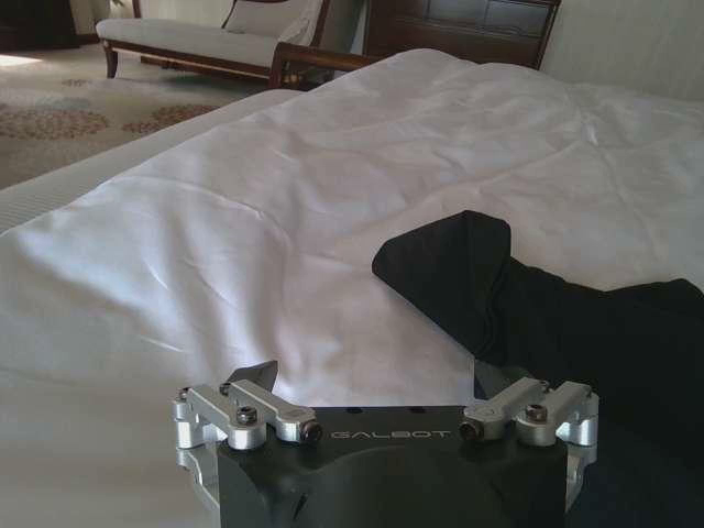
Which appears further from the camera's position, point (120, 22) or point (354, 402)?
point (120, 22)

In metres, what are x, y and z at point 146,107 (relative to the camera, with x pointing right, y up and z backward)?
(-1.282, 1.011, -2.676)

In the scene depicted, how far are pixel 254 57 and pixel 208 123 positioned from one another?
6.596 ft

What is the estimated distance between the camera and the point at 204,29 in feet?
10.158

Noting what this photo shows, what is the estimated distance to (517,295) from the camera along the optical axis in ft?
0.885

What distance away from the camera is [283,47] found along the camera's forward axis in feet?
5.215

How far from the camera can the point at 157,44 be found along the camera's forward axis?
297.3 centimetres

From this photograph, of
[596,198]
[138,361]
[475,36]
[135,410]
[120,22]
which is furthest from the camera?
[120,22]

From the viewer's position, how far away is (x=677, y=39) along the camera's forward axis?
276.2cm

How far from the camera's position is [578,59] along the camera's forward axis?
2.956 m

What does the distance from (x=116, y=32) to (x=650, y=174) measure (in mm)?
3526

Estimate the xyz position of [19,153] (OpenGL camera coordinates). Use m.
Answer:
(-1.472, 0.514, -1.897)

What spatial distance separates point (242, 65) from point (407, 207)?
2.922 meters

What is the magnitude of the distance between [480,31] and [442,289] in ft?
9.570

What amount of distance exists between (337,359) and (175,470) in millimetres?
97

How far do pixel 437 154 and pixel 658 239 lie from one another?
0.251 meters

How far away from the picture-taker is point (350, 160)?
1.455 ft

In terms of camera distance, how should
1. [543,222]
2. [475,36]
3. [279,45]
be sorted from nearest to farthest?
[543,222], [279,45], [475,36]

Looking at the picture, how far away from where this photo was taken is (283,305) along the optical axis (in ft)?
0.891

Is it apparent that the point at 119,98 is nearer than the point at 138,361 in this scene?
No

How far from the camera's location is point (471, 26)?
267.3cm

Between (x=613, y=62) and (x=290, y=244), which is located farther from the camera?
(x=613, y=62)

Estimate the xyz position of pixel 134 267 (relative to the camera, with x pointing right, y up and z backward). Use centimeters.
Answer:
(-12.8, 0.1, -25.2)
